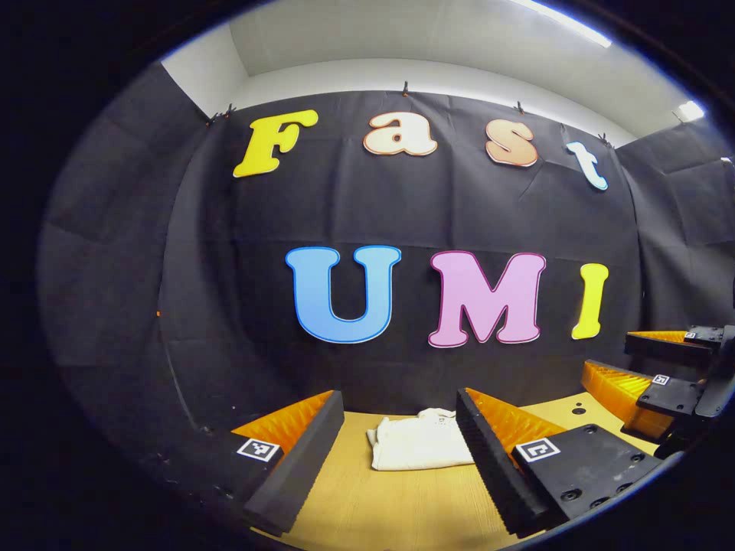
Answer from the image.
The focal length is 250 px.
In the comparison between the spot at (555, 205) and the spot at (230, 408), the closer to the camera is the spot at (555, 205).
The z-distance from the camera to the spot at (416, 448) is 21.8 inches.
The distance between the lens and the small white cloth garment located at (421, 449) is 21.6 inches.
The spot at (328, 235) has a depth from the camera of 29.5 inches.
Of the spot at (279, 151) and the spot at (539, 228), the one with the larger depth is the spot at (279, 151).
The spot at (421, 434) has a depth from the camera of 24.6 inches.
